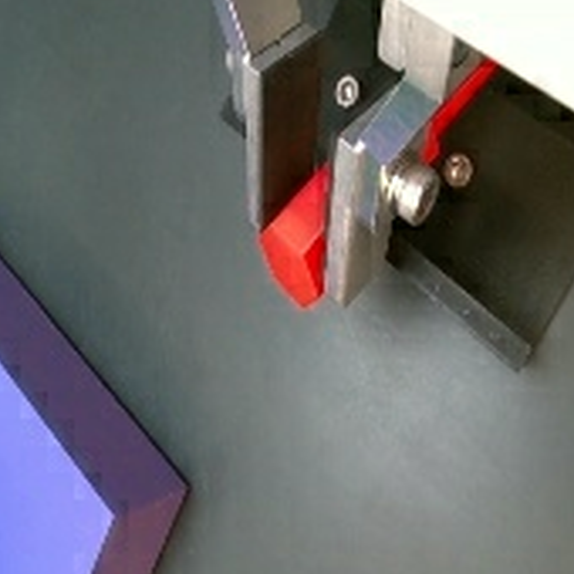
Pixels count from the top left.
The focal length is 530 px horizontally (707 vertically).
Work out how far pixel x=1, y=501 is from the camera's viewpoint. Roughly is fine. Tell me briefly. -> Pixel x=1, y=501 appears at a camera distance of 9 in.
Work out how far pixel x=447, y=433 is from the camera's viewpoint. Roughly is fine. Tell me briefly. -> Pixel x=447, y=433 appears at a camera distance of 8 in.
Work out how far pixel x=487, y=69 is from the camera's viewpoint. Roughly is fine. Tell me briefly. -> Pixel x=487, y=69 appears at a camera distance of 8 in.
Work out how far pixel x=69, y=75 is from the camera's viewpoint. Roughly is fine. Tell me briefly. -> Pixel x=69, y=75 appears at a camera distance of 12 in.
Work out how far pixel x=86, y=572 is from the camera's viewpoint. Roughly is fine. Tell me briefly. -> Pixel x=86, y=572 appears at a camera distance of 8 in.
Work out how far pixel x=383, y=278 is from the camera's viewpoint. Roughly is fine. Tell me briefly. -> Pixel x=383, y=278 appears at a camera distance of 9 in.
